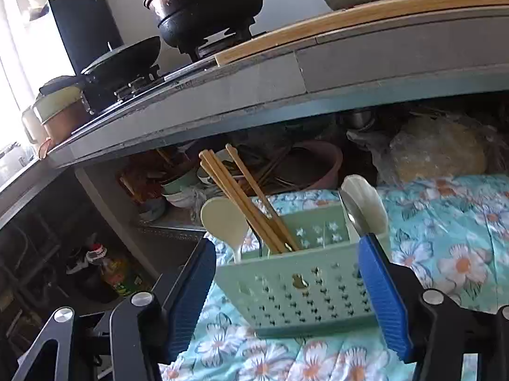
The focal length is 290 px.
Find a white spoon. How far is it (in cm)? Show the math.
Location: (223, 223)
Edges: (206, 201), (244, 241)
Apparent size = √((244 - 206)² + (241 - 201)²) = 55 px
Physical size ≈ 6.5 cm
Distance from the camera = focal length × physical size / apparent size = 290 × 6.5 / 55 = 34.3 cm
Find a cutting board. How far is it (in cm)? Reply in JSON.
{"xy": [382, 12], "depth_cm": 28.6}
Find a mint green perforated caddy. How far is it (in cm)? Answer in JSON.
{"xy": [307, 283], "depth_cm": 27.0}
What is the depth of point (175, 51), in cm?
108.5
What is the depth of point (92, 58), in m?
1.000
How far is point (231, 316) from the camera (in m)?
0.367
